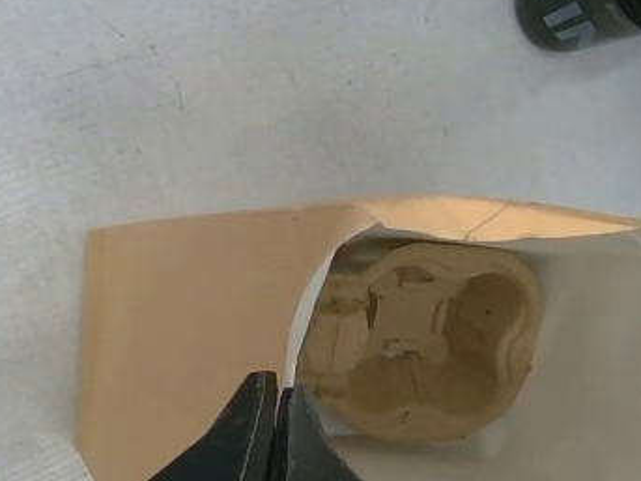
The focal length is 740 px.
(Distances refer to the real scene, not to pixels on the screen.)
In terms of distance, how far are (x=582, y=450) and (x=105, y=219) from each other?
25.3cm

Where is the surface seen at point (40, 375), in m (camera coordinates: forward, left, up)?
(0.351, 0.137, -0.066)

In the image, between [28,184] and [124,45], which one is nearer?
[28,184]

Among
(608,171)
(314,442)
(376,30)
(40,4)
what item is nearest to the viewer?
(314,442)

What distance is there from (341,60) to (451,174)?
3.92 inches

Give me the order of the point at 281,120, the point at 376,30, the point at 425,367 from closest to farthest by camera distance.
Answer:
the point at 425,367
the point at 281,120
the point at 376,30

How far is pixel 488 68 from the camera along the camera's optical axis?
490 millimetres

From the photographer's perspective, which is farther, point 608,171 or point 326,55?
point 608,171

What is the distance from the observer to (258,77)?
41.6 cm

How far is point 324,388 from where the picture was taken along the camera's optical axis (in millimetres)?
324

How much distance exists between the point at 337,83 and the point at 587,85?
0.657ft

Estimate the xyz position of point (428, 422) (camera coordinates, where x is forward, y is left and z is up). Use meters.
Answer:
(0.327, -0.049, -0.082)

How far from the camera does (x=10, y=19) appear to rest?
14.11 inches

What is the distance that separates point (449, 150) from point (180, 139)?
17.4 centimetres

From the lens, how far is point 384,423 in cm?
32.7

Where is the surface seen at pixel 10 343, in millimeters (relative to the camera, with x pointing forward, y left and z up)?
(346, 149, -49)

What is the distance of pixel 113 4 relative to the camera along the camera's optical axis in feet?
1.25

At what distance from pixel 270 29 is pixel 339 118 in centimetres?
6.3

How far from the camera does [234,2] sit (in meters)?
0.41

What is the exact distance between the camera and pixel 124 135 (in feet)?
1.24

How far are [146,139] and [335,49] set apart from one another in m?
0.13

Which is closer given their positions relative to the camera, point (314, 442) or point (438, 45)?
point (314, 442)

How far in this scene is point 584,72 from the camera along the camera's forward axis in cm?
52.9
